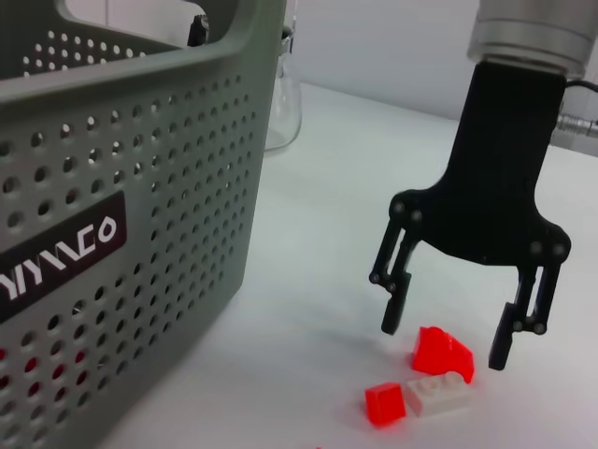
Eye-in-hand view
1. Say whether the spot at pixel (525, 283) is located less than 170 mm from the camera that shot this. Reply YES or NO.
NO
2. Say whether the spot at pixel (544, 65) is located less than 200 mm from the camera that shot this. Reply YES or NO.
NO
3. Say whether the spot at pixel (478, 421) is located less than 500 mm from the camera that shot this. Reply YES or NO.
YES
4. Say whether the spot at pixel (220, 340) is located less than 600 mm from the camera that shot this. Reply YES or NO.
YES
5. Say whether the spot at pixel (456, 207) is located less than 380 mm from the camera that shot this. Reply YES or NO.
YES
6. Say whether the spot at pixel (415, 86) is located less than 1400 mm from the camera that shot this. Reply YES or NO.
YES
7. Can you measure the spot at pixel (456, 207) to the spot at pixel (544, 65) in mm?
74 mm
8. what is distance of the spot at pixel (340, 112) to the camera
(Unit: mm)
745 mm
